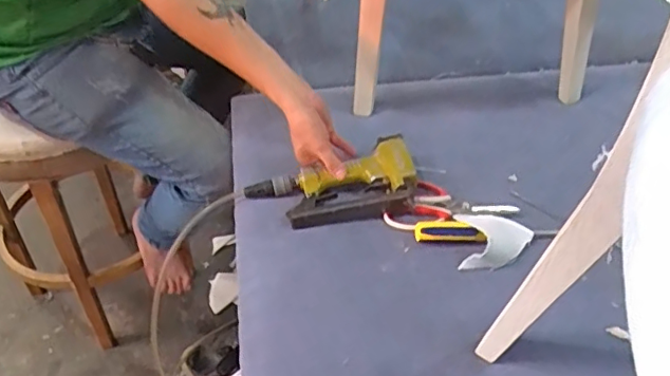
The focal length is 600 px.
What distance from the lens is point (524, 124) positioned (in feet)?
3.326

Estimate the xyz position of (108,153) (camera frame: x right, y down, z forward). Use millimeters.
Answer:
(-393, -60, 1037)

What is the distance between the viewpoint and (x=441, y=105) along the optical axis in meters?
1.057

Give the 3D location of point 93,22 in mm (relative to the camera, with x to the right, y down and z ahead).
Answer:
(-418, -286, 1035)

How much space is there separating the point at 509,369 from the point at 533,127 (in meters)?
0.461

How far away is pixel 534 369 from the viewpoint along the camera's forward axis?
27.20 inches

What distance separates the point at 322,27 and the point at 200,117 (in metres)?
0.351

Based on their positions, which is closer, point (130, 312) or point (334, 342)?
point (334, 342)

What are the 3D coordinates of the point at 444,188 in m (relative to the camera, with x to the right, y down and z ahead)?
(0.164, 0.001, 0.900)

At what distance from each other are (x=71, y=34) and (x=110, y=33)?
0.258ft

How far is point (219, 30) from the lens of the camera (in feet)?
2.717

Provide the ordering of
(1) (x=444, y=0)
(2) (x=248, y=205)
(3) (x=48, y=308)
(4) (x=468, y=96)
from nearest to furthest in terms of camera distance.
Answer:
(2) (x=248, y=205) < (4) (x=468, y=96) < (1) (x=444, y=0) < (3) (x=48, y=308)

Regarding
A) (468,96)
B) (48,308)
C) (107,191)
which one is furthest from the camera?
(107,191)

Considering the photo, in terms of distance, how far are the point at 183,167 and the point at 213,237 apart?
0.795 metres

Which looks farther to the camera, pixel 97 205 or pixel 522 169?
pixel 97 205

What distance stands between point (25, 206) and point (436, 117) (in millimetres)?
1122

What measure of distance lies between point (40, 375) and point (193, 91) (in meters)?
0.778

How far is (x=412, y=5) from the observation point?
1277 mm

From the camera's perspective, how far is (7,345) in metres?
1.535

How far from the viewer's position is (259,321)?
740 millimetres

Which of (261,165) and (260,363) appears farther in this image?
(261,165)

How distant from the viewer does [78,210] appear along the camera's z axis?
6.030 ft

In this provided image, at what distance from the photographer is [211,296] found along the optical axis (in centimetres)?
165.0
